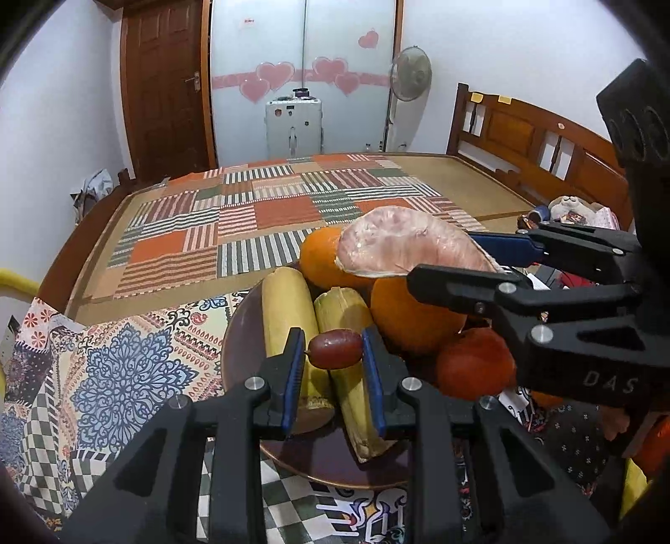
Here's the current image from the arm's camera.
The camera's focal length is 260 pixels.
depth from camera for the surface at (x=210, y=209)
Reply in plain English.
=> Relative to the camera, the surface at (x=210, y=209) sits at a depth of 73.9 centimetres.
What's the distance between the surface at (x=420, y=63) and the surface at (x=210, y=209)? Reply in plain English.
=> The surface at (x=210, y=209) lies at a distance from the surface at (x=420, y=63) of about 161.0 centimetres.
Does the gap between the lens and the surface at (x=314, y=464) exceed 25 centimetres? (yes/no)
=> No.
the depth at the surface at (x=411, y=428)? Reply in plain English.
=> From the viewpoint of this photo, the surface at (x=411, y=428) is 6.4 centimetres away.
